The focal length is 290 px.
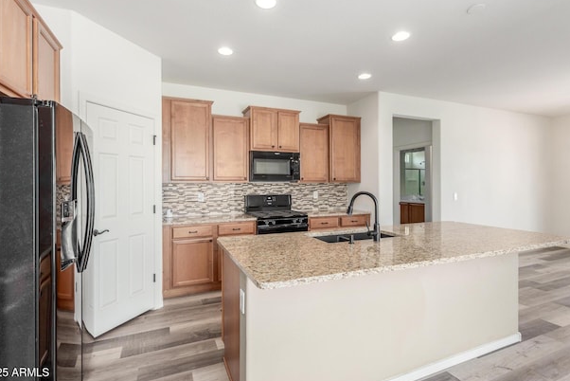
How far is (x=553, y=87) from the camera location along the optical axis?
159 inches

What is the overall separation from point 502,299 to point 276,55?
3016 mm

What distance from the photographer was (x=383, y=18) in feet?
7.73

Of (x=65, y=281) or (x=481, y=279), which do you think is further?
(x=481, y=279)

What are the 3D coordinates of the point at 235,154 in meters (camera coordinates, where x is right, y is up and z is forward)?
(-0.68, 0.48, 3.94)

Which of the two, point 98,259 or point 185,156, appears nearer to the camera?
point 98,259

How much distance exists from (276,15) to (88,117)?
1761mm

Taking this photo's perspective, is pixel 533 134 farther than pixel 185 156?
Yes

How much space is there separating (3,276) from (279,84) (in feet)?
11.3

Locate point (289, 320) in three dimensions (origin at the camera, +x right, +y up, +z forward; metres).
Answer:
(0.02, -0.71, 1.59)

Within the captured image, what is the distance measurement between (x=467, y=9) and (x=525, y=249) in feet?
5.96

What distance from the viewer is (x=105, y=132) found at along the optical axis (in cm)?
254

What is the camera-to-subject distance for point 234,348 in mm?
1818

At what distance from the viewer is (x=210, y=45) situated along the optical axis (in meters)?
2.84

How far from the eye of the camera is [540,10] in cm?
224

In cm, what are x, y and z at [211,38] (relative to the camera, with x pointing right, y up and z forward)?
(-69, 143, 270)

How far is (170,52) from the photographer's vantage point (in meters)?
2.99

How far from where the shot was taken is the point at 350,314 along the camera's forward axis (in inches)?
67.9

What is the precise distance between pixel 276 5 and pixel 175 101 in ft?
6.21

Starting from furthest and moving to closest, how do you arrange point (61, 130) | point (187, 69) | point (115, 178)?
point (187, 69) > point (115, 178) > point (61, 130)

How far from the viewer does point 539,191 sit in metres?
5.85

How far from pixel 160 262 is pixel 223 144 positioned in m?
1.66

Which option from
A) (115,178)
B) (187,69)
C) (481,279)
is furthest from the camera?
(187,69)
